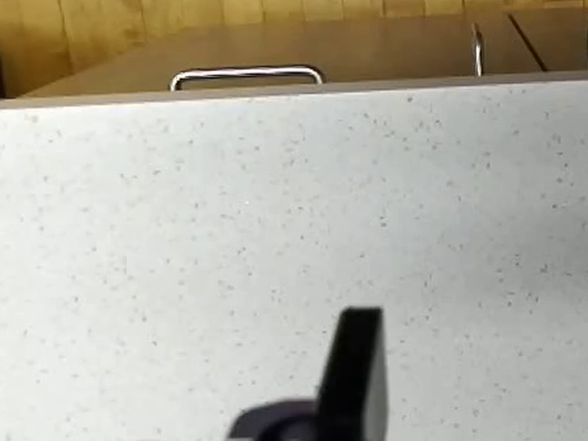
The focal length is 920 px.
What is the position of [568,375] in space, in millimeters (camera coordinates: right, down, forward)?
(169, 97, 554)

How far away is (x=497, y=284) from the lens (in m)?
0.542

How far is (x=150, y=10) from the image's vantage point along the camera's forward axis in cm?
146.5

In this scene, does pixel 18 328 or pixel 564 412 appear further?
pixel 18 328

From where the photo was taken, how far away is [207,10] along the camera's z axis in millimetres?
1449

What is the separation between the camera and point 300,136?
1.747 feet

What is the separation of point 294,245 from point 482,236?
0.363 ft

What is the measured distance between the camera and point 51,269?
583mm

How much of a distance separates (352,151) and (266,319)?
0.119 meters

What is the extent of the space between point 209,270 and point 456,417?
0.584 feet

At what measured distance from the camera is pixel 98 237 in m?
0.572

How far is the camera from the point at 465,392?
568 mm

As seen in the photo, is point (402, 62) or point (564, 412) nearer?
point (564, 412)

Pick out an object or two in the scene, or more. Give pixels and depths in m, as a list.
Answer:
- counter (526,207): 0.525 m

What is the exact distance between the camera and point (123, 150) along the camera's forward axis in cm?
55.1

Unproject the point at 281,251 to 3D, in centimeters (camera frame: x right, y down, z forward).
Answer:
(-0.6, 1.9, 55.7)

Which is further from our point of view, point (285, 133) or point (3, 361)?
point (3, 361)

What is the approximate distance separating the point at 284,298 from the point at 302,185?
0.237 feet
